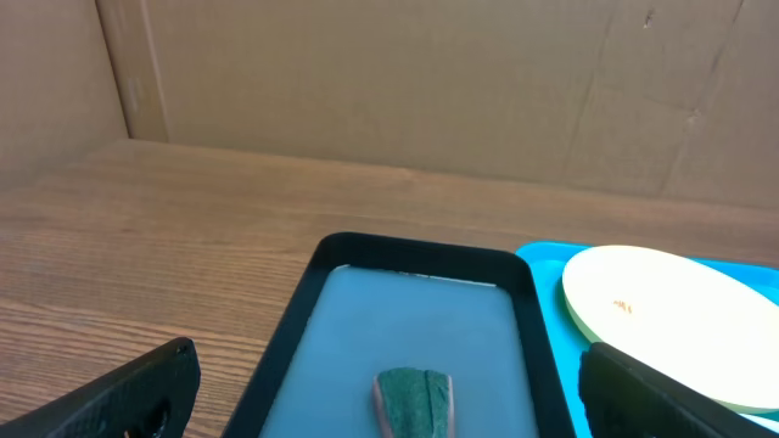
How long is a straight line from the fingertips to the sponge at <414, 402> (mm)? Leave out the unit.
161
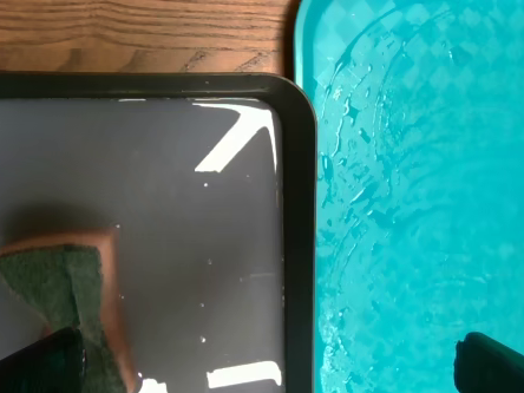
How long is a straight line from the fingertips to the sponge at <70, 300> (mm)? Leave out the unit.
131
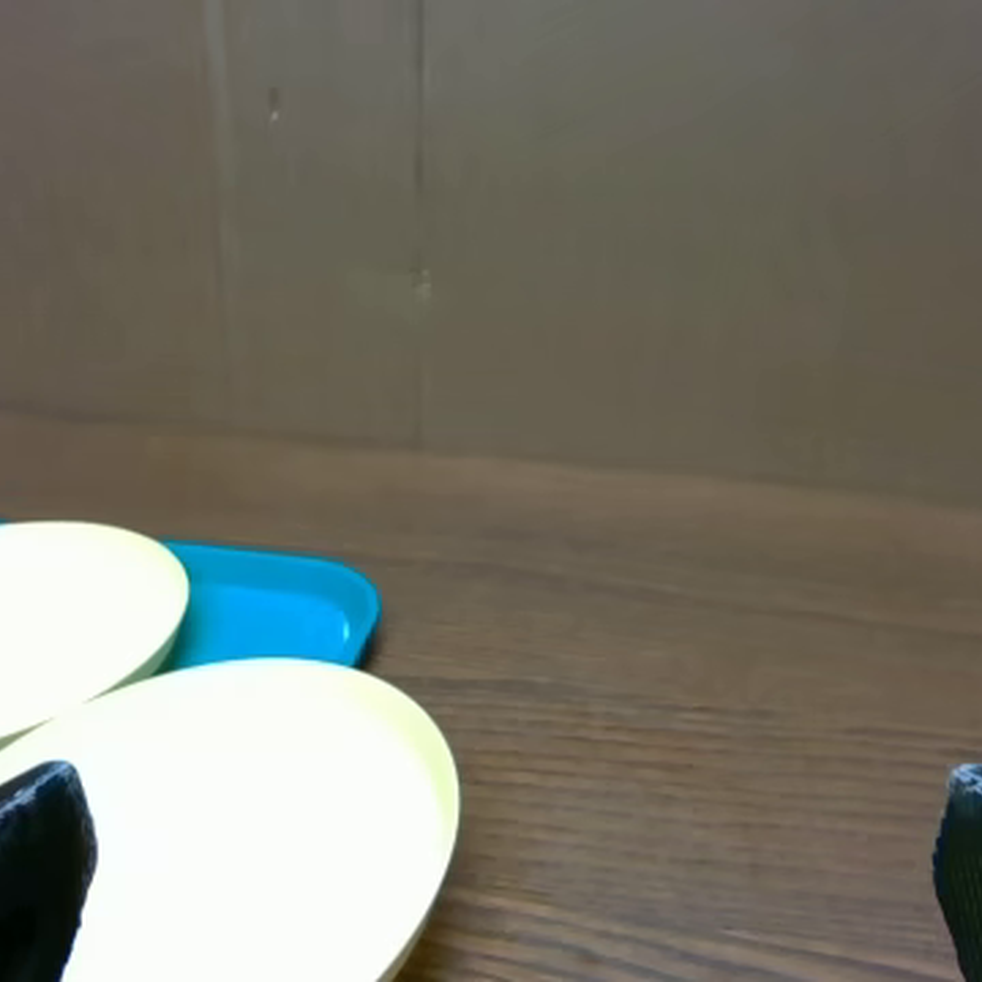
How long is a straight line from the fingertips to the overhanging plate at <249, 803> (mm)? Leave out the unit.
265
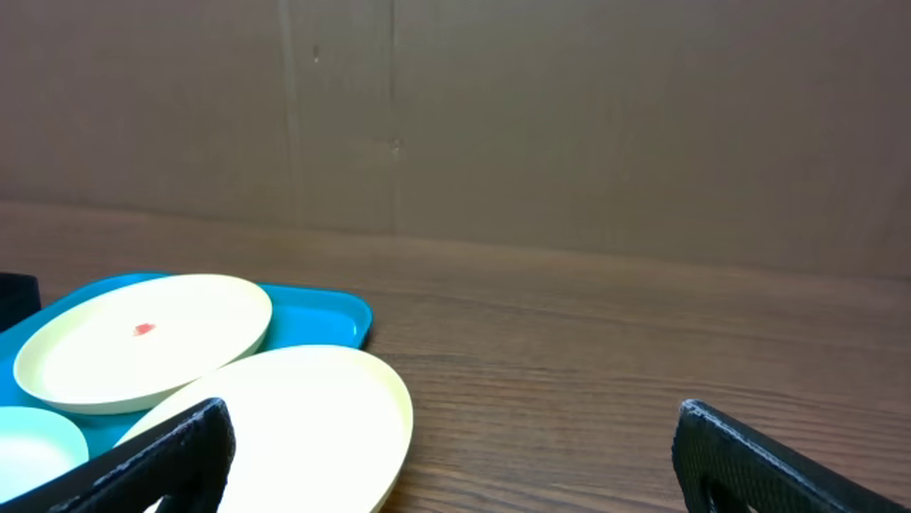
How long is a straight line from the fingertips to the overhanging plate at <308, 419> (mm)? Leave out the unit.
267
